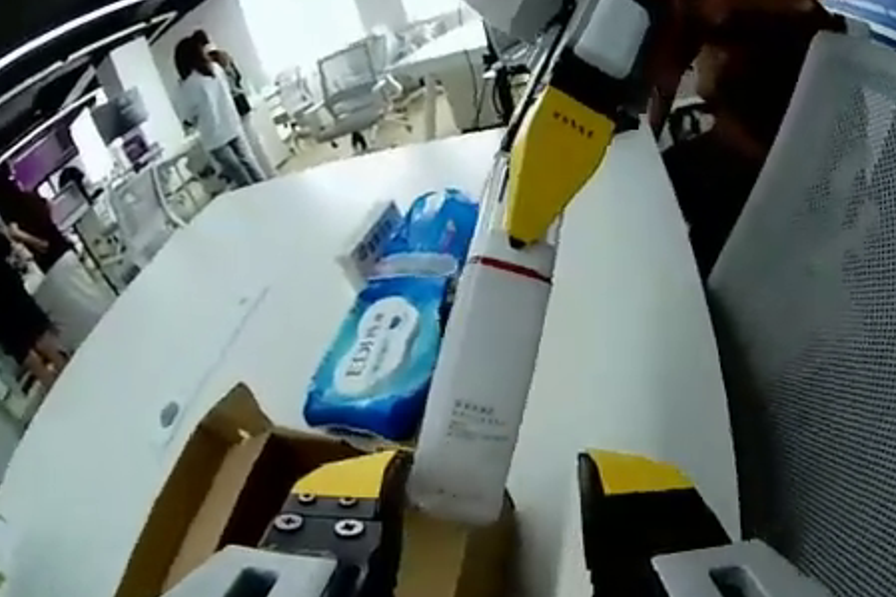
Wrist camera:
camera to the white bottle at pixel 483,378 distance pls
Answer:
Approximately 0.12 metres.
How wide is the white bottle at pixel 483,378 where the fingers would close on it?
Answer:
Approximately 0.03 metres.
